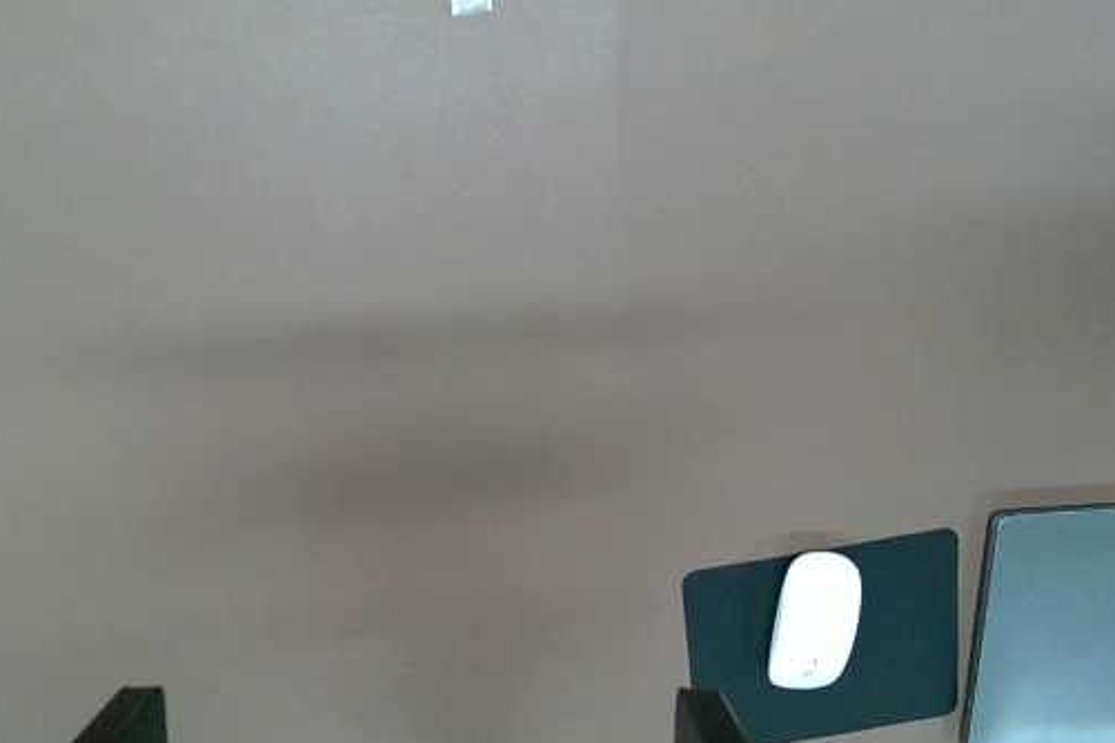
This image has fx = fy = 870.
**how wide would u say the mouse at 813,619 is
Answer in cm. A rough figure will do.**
about 6 centimetres

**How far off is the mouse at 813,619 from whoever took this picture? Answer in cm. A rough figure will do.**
about 62 centimetres

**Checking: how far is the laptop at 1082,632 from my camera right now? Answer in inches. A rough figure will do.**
about 26 inches

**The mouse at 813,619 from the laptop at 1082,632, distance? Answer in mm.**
about 220 millimetres

